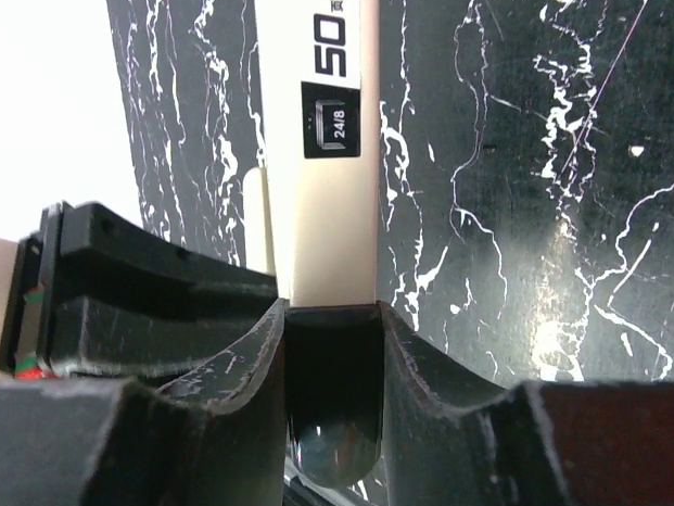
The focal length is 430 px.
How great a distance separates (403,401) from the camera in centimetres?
9.5

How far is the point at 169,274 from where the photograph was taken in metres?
0.17

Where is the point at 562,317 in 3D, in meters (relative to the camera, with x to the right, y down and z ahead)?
(0.116, 0.033, 0.216)

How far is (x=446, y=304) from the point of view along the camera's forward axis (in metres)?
0.26

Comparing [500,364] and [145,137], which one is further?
[145,137]

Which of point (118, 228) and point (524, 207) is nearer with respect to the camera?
point (118, 228)

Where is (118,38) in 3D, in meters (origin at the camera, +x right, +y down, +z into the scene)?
(-0.264, -0.260, 0.516)

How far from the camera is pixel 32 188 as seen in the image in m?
0.53

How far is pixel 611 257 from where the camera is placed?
0.19 m

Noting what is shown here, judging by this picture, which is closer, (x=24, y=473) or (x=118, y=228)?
(x=24, y=473)

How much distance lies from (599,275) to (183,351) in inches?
7.41

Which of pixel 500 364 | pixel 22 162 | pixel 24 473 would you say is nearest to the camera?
pixel 24 473

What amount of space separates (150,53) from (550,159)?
0.44 m

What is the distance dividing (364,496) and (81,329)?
32.2cm

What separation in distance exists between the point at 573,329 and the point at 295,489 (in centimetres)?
34.8

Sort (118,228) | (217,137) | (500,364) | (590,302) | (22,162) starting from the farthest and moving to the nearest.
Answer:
(22,162) > (217,137) > (500,364) > (590,302) > (118,228)

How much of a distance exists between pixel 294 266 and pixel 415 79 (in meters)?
0.18

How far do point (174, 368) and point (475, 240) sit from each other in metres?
0.17

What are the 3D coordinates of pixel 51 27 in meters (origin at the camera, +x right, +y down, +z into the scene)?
(-0.345, -0.272, 0.515)

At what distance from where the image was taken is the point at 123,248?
155 mm

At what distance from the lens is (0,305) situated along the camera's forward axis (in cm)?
13.5

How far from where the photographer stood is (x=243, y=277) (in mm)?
189

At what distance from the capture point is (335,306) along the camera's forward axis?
0.12 m
